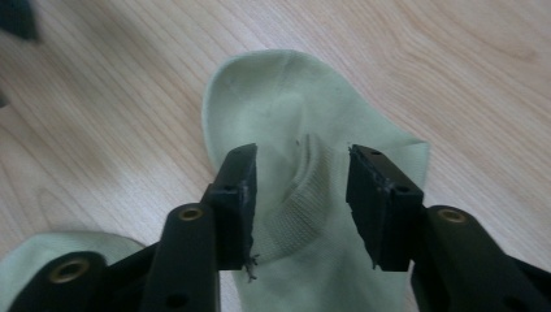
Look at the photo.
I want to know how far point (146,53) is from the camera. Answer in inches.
5.7 in
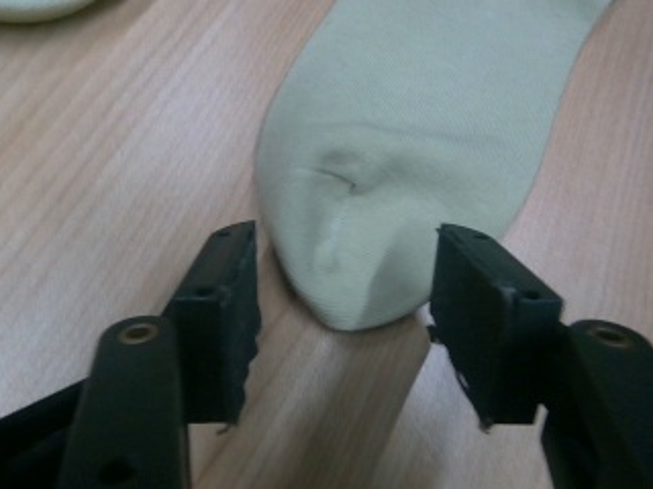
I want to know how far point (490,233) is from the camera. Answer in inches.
4.8 in
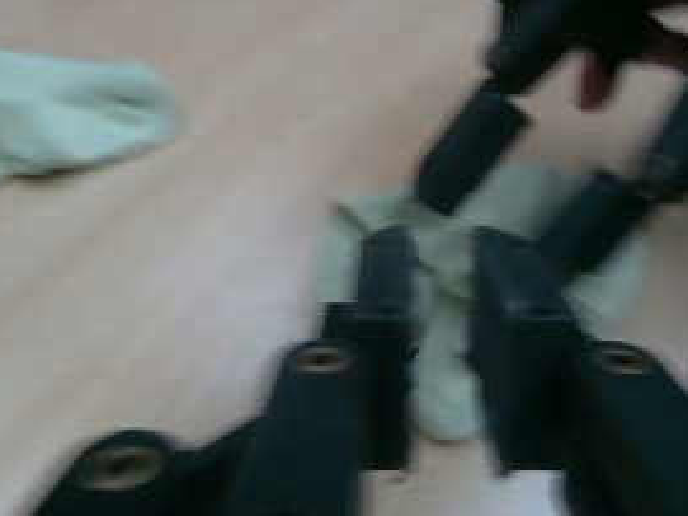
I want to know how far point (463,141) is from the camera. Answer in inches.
6.2 in
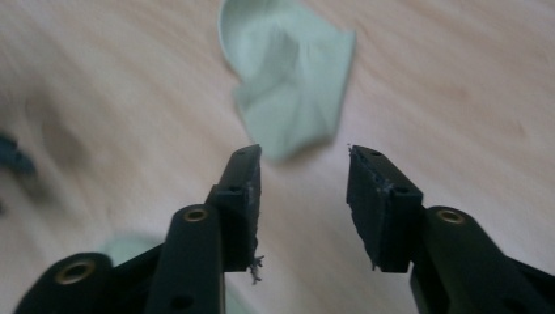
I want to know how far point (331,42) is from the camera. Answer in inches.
8.0 in
